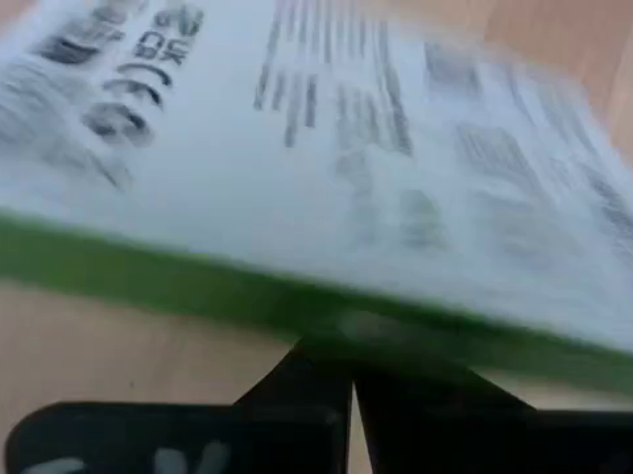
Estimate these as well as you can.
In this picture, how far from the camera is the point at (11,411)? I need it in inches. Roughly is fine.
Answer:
3 inches.
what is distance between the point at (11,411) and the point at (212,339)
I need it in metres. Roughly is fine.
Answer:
0.05 metres.
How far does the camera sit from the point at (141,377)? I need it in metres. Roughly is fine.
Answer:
0.10 metres.
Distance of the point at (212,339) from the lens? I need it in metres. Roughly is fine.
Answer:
0.10 metres.
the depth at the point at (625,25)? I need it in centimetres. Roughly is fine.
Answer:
15 centimetres.
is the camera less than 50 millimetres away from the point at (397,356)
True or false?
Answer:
False.
